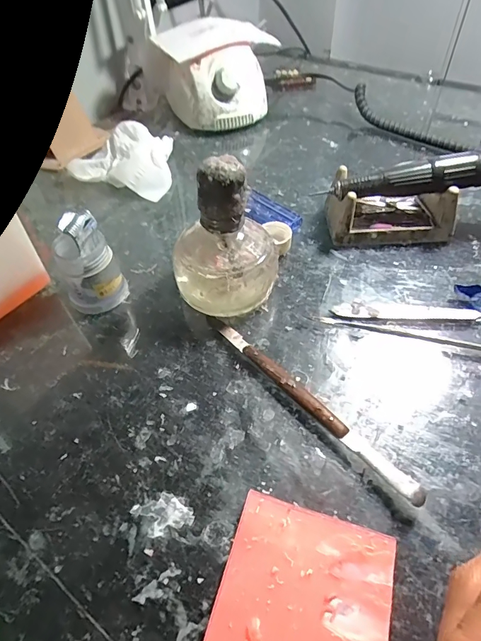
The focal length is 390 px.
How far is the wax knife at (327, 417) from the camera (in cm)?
24.6
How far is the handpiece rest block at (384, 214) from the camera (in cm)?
33.7
